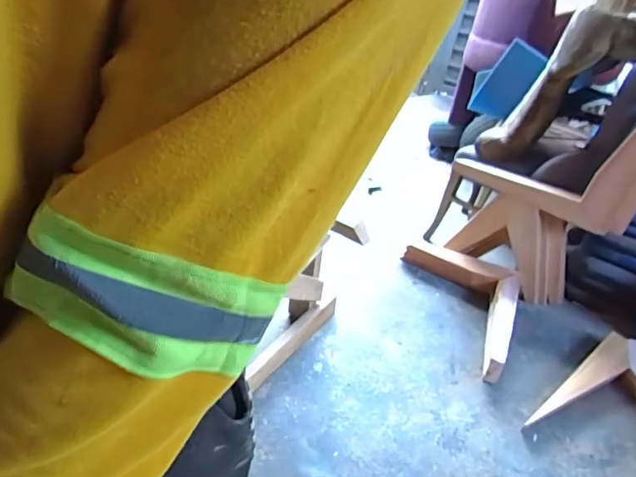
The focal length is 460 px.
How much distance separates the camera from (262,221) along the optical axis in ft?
0.538

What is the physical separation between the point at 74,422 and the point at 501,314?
1.641m

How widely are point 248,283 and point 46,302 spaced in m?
0.076

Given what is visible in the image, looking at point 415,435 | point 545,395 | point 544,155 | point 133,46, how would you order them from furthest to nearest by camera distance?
point 544,155
point 545,395
point 415,435
point 133,46

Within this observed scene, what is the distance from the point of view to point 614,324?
179.6cm

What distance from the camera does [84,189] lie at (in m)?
0.146

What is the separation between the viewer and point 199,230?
0.521 ft

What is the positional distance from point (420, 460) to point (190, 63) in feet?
4.360

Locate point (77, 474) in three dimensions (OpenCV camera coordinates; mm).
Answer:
(-105, 103, 187)

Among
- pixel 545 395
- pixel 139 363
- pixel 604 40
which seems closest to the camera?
pixel 139 363

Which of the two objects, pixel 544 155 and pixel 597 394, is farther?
pixel 544 155

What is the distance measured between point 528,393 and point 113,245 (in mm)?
1563

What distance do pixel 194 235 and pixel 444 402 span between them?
1.411 metres

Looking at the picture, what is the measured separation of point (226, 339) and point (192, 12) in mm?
113

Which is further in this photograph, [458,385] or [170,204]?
[458,385]

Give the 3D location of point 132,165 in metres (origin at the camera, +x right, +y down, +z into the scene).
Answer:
(-0.055, -0.021, 0.139)

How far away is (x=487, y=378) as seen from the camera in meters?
1.482

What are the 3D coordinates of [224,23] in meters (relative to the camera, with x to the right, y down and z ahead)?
(-0.024, -0.054, 0.127)

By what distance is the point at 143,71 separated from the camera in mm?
141

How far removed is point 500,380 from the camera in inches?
58.82

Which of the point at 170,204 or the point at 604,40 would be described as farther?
the point at 604,40

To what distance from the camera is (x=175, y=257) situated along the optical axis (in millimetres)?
159

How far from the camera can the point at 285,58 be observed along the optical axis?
0.129 m
